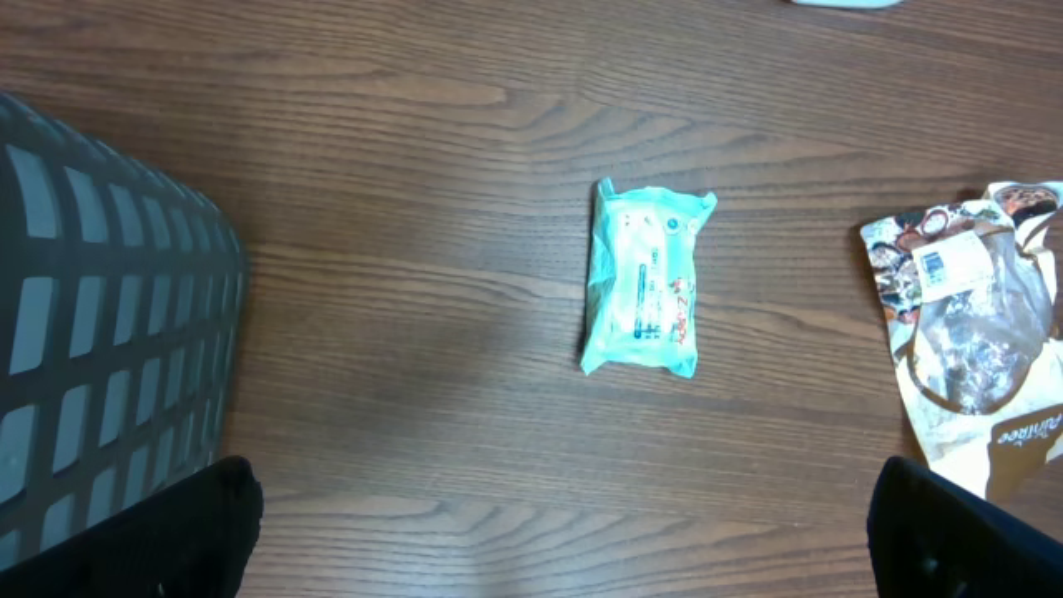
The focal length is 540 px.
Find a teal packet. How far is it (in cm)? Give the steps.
Location: (651, 218)
Opposite edges: (635, 362), (657, 187)
Size in the image = √((657 - 635)² + (362 - 187)²) = 176 px
Actual size ≈ 11.6 cm
Depth = focal length · actual size / size in the image = 540 · 11.6 / 176 = 35.6 cm
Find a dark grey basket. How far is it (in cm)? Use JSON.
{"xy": [123, 266], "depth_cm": 18.0}
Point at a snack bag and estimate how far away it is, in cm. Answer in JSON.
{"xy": [960, 258], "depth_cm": 37.0}
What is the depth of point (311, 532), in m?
0.366
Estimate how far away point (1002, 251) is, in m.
0.374
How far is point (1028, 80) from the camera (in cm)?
40.0
